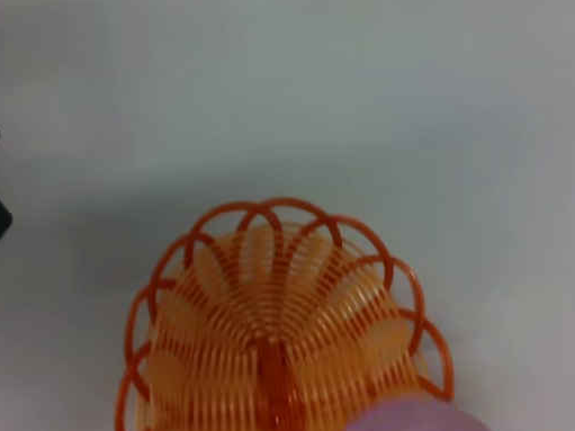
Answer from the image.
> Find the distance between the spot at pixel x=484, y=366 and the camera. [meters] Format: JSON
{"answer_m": 0.313}
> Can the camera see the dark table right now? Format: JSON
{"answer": false}
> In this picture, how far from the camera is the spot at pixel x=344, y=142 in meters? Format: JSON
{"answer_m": 0.358}
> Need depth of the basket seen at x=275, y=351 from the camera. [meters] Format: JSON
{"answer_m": 0.295}
